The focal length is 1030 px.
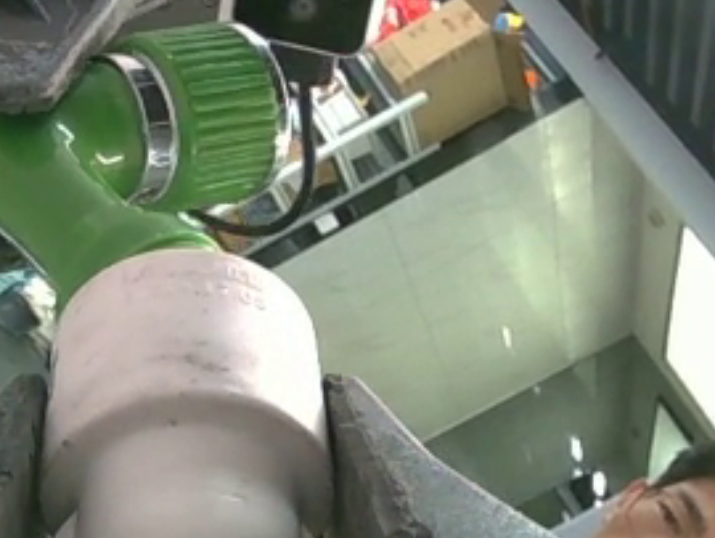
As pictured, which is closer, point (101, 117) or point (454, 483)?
point (454, 483)

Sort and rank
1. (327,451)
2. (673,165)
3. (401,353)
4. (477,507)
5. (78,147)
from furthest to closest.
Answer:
(401,353)
(673,165)
(78,147)
(327,451)
(477,507)

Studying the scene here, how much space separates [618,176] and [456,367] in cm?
114.5

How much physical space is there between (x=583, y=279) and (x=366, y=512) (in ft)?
16.42

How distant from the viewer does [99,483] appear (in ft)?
0.38

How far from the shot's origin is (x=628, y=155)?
4.59 metres

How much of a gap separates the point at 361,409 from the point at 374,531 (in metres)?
0.04

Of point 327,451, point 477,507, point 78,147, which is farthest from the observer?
point 78,147

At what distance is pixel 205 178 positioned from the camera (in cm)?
18.4

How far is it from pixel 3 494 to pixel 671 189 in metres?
4.63

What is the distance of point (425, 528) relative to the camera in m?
0.09

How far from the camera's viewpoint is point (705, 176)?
4538 millimetres

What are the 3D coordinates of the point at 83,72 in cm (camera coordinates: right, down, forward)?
(-5.1, -3.6, 18.5)

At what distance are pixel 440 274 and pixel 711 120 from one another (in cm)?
129.0

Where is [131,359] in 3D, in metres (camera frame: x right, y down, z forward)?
(-0.028, 0.011, 0.126)

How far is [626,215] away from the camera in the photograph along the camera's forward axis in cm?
489.4

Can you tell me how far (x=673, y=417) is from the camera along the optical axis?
500.8 centimetres

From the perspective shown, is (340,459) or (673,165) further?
(673,165)

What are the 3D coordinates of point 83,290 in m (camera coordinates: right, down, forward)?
(-0.039, 0.003, 0.143)

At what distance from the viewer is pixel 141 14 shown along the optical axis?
24.9 centimetres

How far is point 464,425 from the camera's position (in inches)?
203.91

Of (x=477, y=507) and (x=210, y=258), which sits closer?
(x=477, y=507)

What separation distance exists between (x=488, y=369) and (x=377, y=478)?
5058mm
